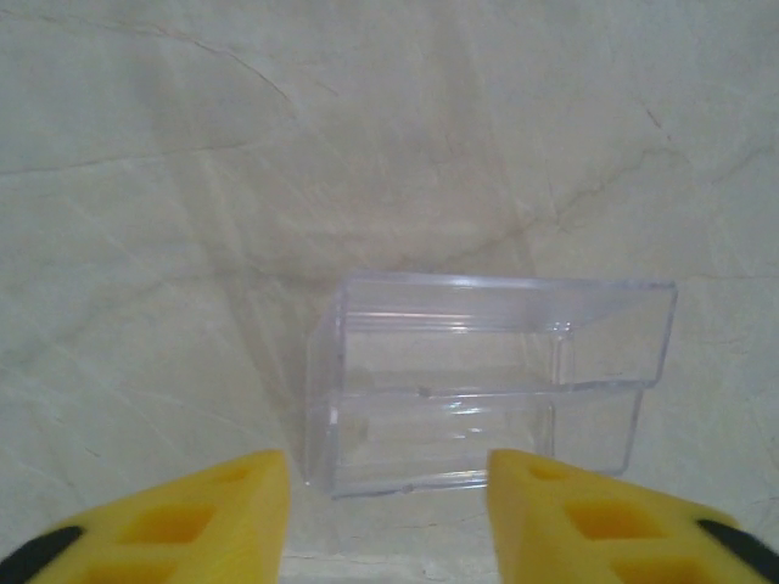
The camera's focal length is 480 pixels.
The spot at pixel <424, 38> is 0.0 cm above the floor.
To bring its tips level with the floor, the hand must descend 9.1 cm.
